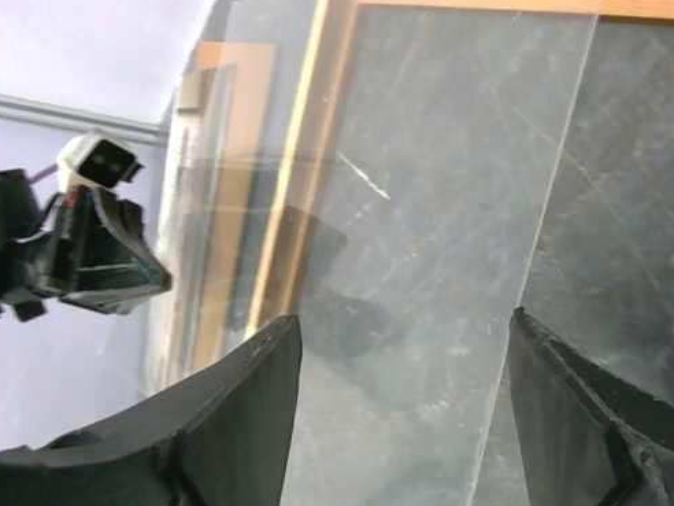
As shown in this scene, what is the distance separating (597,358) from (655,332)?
18 mm

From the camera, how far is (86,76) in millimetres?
872

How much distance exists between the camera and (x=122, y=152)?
56.2 centimetres

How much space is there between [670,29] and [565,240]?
2.35 inches

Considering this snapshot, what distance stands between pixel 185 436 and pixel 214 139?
1.715 feet

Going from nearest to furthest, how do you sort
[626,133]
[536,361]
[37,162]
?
1. [536,361]
2. [626,133]
3. [37,162]

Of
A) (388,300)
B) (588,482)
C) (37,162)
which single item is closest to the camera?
(588,482)

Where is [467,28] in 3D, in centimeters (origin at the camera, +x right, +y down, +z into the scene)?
(4.9, -8.4, 21.6)

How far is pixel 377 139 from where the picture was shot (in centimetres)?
27.4

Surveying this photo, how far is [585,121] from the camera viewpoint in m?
0.158

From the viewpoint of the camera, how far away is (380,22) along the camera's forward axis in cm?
28.2

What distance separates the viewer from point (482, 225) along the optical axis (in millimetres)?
196

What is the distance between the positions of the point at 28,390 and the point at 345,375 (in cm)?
78.8

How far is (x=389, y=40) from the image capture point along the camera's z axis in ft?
0.894

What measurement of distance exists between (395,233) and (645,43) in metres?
0.128

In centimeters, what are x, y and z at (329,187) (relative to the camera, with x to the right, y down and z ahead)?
(-0.3, -3.5, 32.0)

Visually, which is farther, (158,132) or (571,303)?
(158,132)

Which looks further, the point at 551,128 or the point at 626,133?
the point at 551,128

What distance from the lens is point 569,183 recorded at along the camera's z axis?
0.162 m

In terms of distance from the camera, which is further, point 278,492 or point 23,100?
point 23,100

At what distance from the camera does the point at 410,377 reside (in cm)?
22.8

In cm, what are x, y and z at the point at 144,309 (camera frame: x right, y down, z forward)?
(-27.5, 8.2, 89.9)

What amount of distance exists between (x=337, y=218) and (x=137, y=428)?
9.07 inches
